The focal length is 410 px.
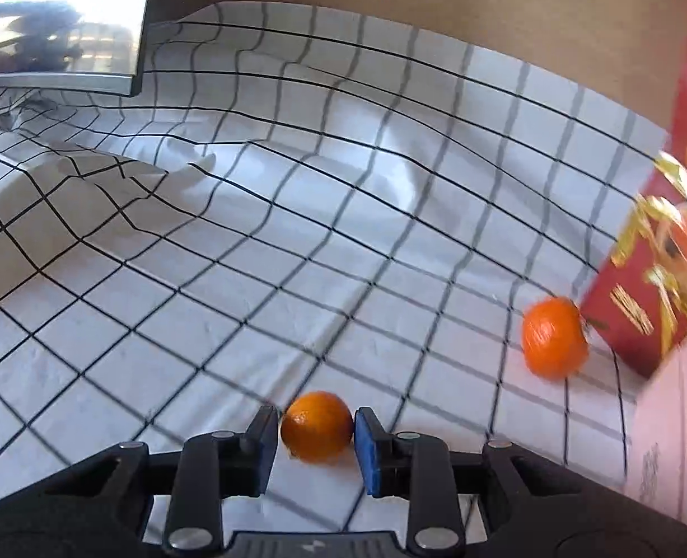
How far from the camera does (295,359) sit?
0.673ft

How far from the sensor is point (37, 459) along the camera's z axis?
126mm

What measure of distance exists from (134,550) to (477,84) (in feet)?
1.16

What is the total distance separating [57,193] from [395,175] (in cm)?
24.5

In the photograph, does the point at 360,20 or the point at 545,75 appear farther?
the point at 360,20

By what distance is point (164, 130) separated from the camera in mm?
341

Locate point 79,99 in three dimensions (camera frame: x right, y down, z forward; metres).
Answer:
(-0.301, -0.220, 0.386)

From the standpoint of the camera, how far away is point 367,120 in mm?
298

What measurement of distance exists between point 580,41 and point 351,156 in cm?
21.3

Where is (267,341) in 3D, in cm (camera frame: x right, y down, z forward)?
(-3.9, 3.2, 21.1)

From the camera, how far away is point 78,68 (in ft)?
0.88

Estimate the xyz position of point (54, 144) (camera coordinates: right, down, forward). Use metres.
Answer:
(-0.237, -0.120, 0.276)

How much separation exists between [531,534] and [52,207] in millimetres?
316

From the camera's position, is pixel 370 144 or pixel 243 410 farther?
pixel 370 144

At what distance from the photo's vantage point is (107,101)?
37.6cm

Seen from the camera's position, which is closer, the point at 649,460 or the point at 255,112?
the point at 649,460

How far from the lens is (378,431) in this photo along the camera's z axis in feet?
0.36

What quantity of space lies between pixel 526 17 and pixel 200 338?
0.33 meters

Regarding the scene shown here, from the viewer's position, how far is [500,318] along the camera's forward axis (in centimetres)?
26.9

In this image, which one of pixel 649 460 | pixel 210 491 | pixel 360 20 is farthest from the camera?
pixel 360 20

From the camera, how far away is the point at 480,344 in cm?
24.4

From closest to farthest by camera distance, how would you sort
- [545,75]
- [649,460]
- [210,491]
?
[210,491] < [649,460] < [545,75]

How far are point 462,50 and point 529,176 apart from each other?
11.6 centimetres
